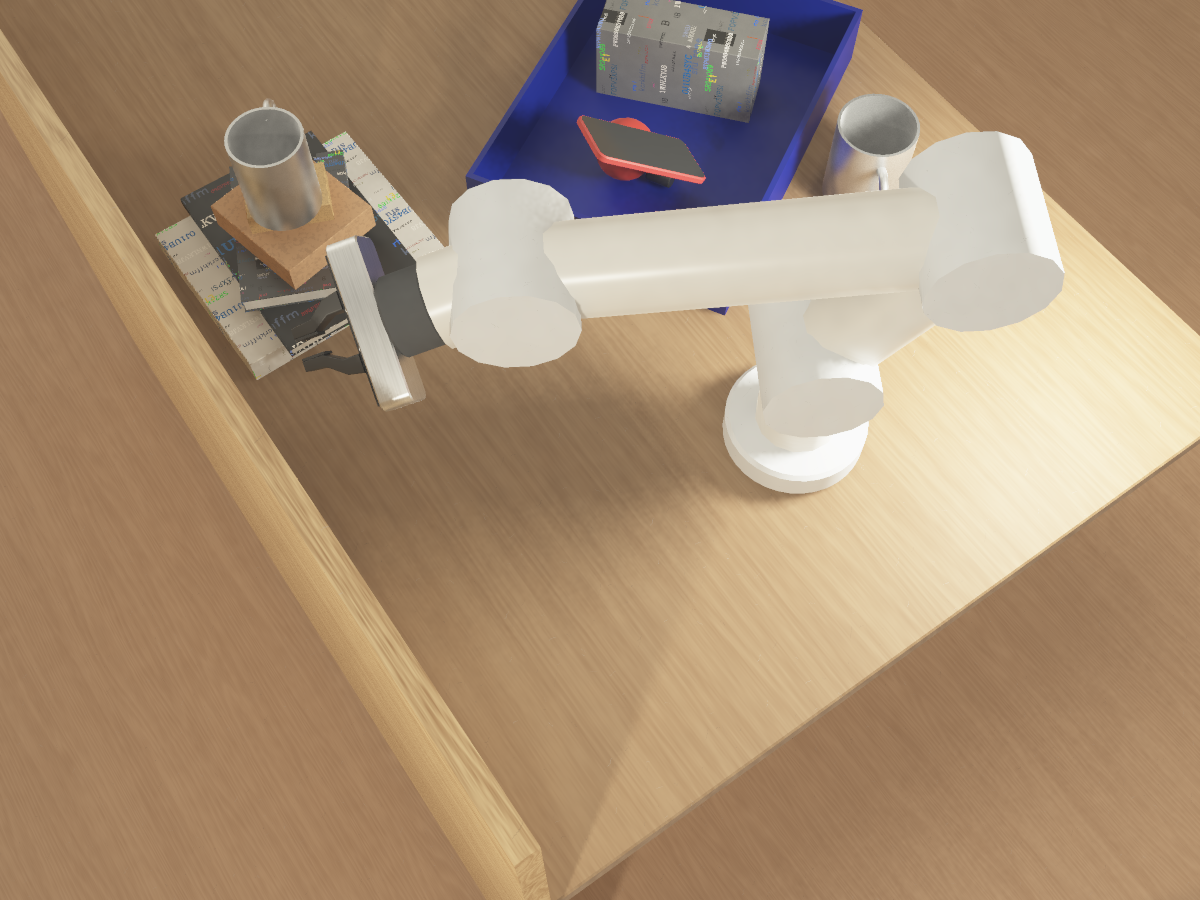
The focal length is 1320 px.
Quick one: depth of the mug at [872, 134]? Measure in feet. around 4.7 ft
How far back from the lens is pixel [1157, 52]? Measure in feet. around 8.7 ft
Is the phone at [640, 150] or is pixel [37, 364] the farther one from the camera? pixel [37, 364]
What's the z-distance of the box at [681, 56] from the camera? Measure in feet. around 4.7 ft
